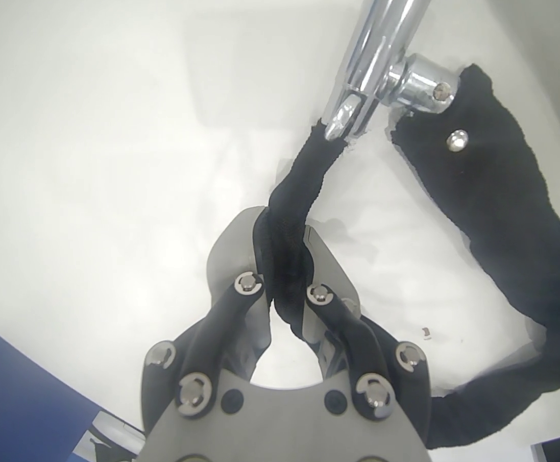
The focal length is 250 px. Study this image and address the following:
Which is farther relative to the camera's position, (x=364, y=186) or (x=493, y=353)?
(x=493, y=353)

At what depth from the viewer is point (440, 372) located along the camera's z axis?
0.16 metres

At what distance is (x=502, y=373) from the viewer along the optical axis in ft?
0.47

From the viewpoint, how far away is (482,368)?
0.492 feet

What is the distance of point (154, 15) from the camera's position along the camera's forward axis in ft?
0.31

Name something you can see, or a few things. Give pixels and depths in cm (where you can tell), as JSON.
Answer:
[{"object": "lock cylinder", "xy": [385, 34], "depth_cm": 6.7}, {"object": "chain sleeve", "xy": [507, 208]}]

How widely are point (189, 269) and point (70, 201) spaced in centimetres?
9.0

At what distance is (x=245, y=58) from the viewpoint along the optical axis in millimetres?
96

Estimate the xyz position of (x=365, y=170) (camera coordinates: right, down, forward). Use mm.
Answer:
(38, -27, 108)

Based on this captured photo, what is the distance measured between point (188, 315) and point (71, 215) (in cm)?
10.9

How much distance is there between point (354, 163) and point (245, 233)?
2.25 inches

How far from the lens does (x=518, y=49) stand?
0.243ft

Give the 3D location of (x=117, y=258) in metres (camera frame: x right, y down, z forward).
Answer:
(-0.119, 0.020, 0.178)

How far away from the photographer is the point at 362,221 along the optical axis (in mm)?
120

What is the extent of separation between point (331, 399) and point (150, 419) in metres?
0.05

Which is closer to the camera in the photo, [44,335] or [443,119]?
[443,119]

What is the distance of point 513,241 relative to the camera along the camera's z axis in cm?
9.5

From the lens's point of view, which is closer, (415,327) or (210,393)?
(210,393)
